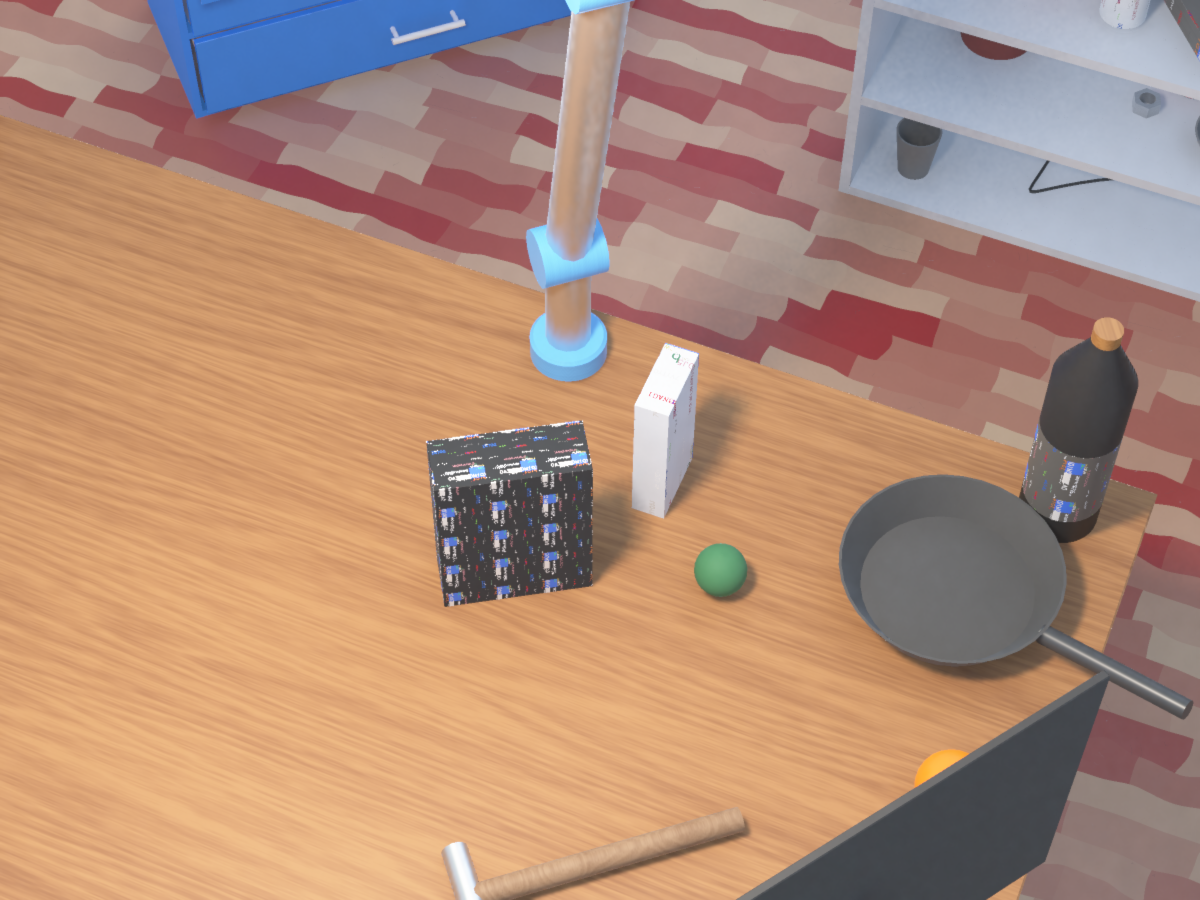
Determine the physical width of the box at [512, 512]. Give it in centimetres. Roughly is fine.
approx. 16cm
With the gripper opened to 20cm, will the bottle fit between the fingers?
yes
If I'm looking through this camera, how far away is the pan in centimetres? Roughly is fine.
approx. 248cm
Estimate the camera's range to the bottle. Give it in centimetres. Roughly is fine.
approx. 235cm
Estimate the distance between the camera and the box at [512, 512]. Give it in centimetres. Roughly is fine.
approx. 234cm
